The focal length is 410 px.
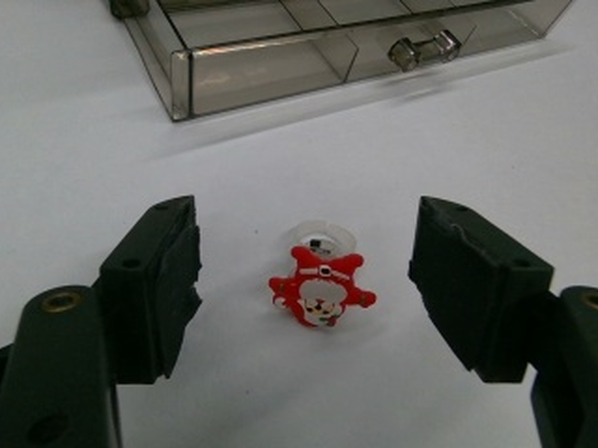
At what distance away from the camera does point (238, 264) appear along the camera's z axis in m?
0.123

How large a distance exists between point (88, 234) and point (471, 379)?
0.394 ft

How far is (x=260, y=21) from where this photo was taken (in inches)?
7.62

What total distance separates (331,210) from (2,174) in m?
0.107

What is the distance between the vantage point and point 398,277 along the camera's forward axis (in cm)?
13.2

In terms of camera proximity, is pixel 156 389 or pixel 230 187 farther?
pixel 230 187

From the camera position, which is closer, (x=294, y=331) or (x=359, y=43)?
(x=294, y=331)

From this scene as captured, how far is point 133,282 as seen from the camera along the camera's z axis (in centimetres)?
6.5

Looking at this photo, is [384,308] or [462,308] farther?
[384,308]

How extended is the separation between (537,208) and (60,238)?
0.171m

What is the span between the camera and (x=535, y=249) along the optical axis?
5.96 inches

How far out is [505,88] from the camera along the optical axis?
206 millimetres

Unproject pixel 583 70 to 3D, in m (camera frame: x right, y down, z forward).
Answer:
(0.159, -0.086, 0.233)

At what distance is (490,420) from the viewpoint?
0.113 metres

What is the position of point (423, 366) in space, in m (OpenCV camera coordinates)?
(0.035, 0.041, 0.118)

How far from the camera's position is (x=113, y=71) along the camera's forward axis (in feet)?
0.515

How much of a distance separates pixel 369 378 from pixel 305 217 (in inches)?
2.13

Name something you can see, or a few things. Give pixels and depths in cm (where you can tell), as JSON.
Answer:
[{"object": "Santa ring", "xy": [320, 284]}, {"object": "smoky plastic drawer box", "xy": [324, 42], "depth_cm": 15.2}]
